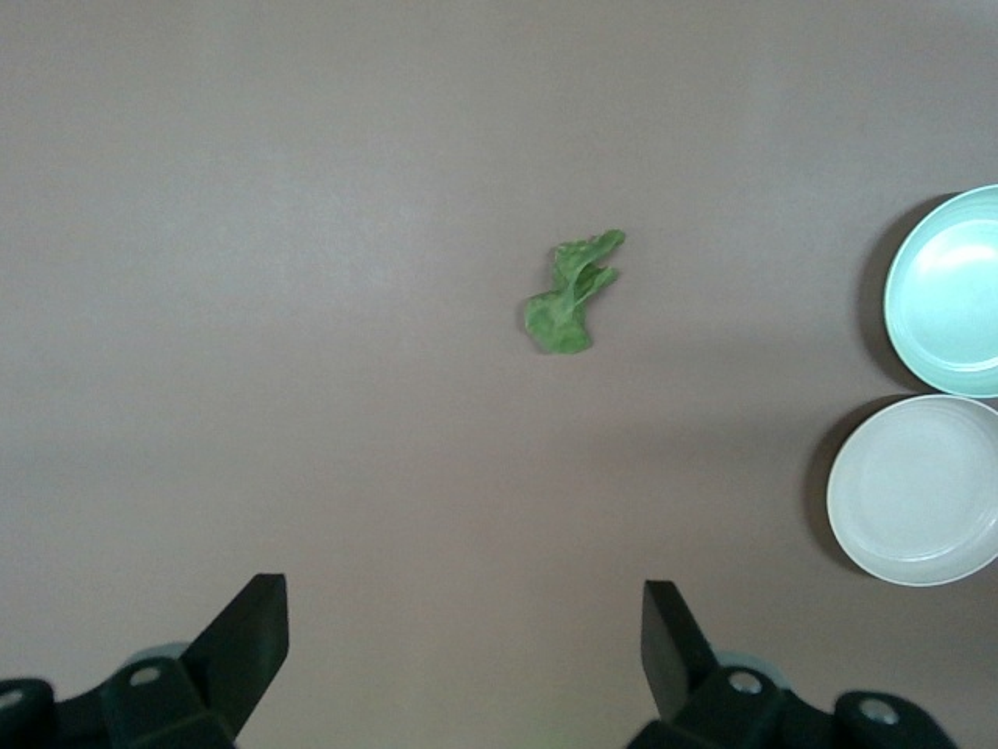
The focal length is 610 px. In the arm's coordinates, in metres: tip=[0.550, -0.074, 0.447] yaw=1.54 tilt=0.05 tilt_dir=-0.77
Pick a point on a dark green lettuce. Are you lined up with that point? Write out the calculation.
Dark green lettuce: pixel (571, 298)
Going straight down, the gripper lands at: (508, 387)
Gap right in the picture ≈ 0.061 m
Gap up in the picture ≈ 0.087 m
Picture right, in the arm's axes = (cos(yaw), sin(yaw)) = (cos(1.54), sin(1.54)) = (0.031, 1.000)
Picture up, in the arm's axes = (-sin(yaw), cos(yaw)) = (-1.000, 0.031)
Move = gap right · picture right + gap up · picture up = 0.061 · (0.031, 1.000) + 0.087 · (-1.000, 0.031) = (-0.085, 0.064) m
New position = tip + move = (0.550, -0.074) + (-0.085, 0.064) = (0.465, -0.010) m
Length of the move = √((-0.085)² + 0.064²) = 0.106 m
Lined up (within 0.02 m)? 0.106 ≥ 0.02, so no
